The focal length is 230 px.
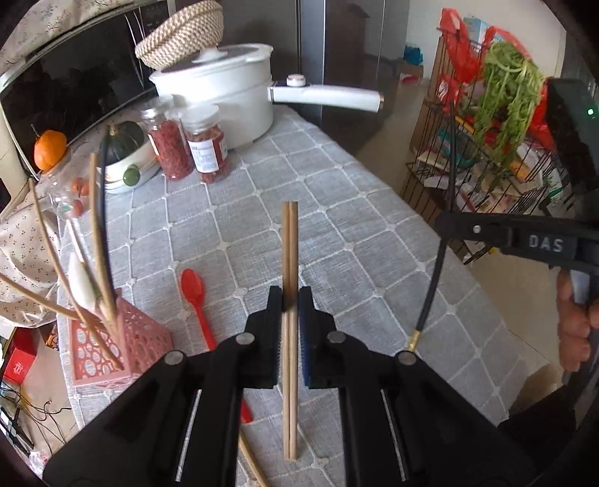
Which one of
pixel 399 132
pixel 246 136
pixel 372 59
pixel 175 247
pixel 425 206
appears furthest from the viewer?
pixel 399 132

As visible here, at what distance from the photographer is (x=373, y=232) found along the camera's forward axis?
0.298 metres

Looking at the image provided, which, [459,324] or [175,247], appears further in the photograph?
[175,247]

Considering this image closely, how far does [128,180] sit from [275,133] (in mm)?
296

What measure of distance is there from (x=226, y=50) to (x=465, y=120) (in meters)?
0.484

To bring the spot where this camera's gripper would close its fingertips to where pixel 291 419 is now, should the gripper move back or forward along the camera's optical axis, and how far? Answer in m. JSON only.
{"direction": "back", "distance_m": 0.025}

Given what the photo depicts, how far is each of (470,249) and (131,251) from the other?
0.638 meters

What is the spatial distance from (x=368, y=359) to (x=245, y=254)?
237 mm

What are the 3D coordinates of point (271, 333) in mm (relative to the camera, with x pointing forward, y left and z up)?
(80, 7, -37)

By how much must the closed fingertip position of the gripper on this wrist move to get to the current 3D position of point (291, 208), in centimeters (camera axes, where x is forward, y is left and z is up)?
(1.0, -0.1, 5.1)

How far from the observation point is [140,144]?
34.0cm

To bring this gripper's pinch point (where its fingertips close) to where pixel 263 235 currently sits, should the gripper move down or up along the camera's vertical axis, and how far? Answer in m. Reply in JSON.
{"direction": "up", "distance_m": 0.036}

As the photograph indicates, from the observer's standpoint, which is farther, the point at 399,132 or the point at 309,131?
the point at 399,132

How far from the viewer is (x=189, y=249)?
291 mm

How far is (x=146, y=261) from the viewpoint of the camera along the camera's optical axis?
0.279 m

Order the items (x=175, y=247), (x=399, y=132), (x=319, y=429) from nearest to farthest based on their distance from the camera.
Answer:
(x=319, y=429), (x=175, y=247), (x=399, y=132)

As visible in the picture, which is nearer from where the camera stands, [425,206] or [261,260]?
[261,260]

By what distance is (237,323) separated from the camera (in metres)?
0.235

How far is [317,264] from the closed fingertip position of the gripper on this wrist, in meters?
0.149

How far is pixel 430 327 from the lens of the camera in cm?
21.4

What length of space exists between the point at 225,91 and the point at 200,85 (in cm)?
4.2

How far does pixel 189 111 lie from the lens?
286 mm

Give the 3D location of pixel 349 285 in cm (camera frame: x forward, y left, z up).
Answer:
(25.7, -6.9, -5.7)

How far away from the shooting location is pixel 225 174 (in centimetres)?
37.3

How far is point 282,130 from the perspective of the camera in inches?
17.62

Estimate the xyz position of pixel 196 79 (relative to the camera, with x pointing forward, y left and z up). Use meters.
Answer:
(0.269, 0.140, 0.235)

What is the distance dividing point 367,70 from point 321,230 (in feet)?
2.153
